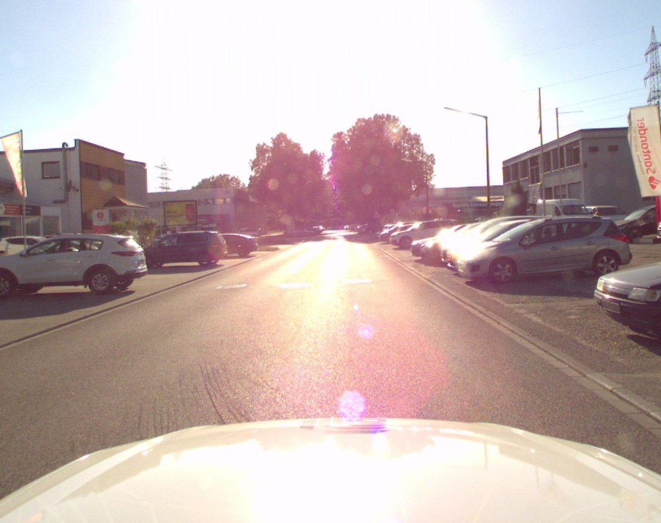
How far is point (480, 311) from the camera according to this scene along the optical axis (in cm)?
931

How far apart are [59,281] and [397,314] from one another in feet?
33.1

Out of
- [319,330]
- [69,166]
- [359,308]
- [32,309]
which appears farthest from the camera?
[69,166]

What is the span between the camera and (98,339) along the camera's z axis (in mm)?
8318

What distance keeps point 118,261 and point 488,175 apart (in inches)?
1047

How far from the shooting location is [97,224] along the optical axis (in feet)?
118

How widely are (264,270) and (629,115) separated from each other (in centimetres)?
1713

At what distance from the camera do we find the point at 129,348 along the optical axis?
7.30 m

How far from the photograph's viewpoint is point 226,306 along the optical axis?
1074cm

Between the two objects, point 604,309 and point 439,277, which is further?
point 439,277

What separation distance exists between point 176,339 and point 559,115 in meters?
32.0

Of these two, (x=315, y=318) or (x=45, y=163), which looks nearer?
(x=315, y=318)

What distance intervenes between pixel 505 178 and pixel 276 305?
53356 mm

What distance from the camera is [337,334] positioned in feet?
24.6

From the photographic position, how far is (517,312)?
28.7ft

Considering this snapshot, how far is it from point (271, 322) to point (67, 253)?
28.5 feet

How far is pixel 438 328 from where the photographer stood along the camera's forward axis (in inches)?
307

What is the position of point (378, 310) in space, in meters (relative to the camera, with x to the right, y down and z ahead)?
(0.87, 0.85, 9.63)

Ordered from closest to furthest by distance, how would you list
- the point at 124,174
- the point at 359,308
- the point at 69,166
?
the point at 359,308 < the point at 69,166 < the point at 124,174

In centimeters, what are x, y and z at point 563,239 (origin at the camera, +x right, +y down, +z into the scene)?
(565, -53, 1274)

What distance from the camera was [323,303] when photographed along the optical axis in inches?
425

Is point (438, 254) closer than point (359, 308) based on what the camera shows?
No

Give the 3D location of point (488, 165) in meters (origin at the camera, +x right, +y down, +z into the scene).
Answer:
(10.58, -6.38, 34.71)
